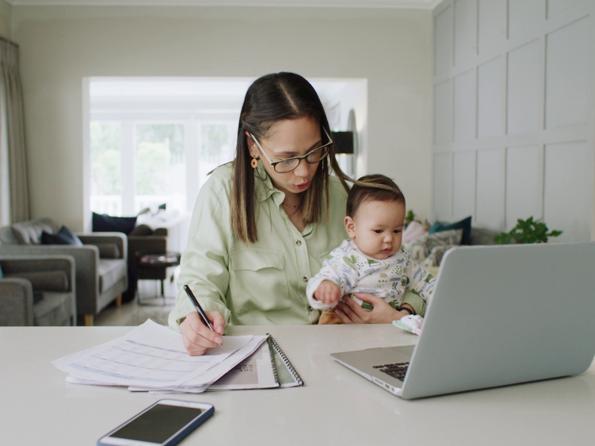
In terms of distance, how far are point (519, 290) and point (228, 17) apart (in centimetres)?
497

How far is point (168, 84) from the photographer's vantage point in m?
9.03

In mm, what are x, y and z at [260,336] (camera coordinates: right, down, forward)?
(-77, 233, 1146)

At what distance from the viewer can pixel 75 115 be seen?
5.21 metres

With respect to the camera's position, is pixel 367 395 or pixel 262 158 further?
pixel 262 158

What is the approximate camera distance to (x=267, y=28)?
17.2 feet

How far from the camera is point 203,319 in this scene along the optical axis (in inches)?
41.8

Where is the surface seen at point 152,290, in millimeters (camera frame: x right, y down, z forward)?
(-1616, 756, 6218)

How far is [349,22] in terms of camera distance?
5302 mm

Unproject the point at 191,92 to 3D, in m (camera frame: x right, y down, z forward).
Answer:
(-1.83, -2.26, 9.62)

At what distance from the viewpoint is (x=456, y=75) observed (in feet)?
15.6

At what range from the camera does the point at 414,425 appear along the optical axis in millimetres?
744

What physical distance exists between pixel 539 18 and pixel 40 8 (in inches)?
167

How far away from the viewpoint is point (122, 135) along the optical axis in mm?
10222

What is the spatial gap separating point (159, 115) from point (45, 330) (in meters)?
9.52

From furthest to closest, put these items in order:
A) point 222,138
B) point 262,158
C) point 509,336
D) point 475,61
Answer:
1. point 222,138
2. point 475,61
3. point 262,158
4. point 509,336

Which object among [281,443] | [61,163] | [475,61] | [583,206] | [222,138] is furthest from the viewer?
[222,138]

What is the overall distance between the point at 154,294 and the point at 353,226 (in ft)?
15.5

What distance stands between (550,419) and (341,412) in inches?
11.2

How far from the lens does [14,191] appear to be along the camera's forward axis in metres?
4.85

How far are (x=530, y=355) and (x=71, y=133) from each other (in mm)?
5117

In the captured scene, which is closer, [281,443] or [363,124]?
[281,443]

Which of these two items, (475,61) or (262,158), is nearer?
(262,158)
